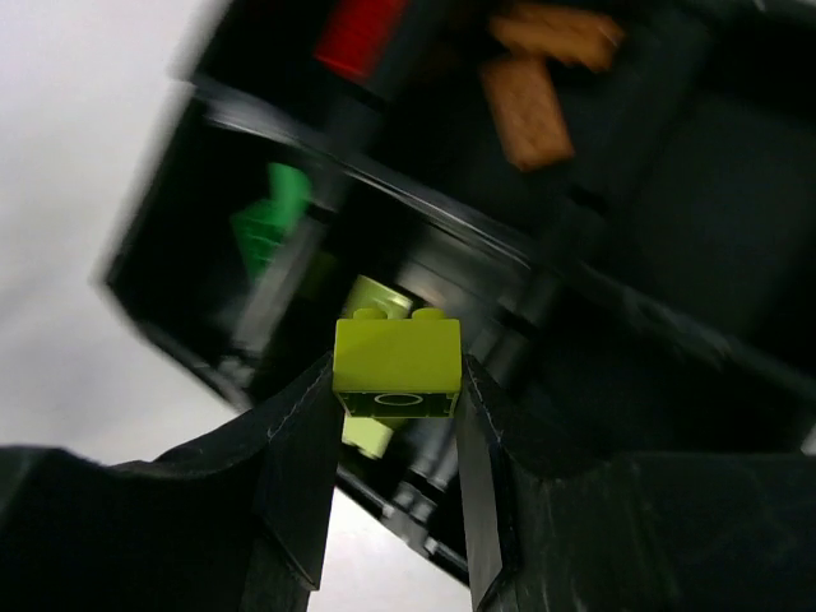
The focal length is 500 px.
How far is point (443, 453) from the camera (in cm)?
23.2
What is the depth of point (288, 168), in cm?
31.9
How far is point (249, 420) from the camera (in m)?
0.094
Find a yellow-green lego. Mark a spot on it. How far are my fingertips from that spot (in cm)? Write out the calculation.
Where the fingertips would meet: at (400, 365), depth ~ 14.9 cm
Yellow-green lego: at (398, 366), depth ~ 12.4 cm
Ahead = object depth - fingertip depth = 12.4 - 14.9 = -2.5 cm
Right of the fingertips ~ 0.0 cm
Down from the fingertips ~ -0.3 cm
Distance = sqrt(ahead**2 + right**2 + down**2) = sqrt((-2.5)**2 + 0.0**2 + (-0.3)**2) = 2.5 cm
